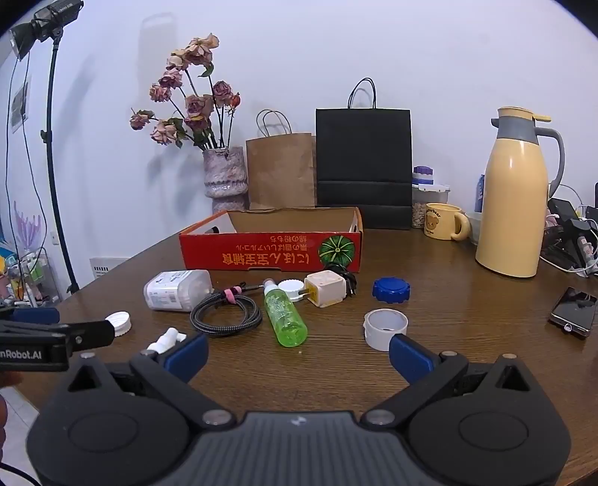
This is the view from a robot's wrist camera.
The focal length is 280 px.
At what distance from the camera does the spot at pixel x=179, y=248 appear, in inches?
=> 25.4 inches
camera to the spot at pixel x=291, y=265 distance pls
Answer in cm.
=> 46.6 centimeters
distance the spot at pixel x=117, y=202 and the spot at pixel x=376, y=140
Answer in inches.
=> 41.3 inches
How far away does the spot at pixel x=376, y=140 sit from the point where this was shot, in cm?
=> 63.9 centimeters
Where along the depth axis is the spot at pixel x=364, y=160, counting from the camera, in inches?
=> 26.2 inches
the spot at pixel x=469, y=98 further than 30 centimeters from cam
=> yes
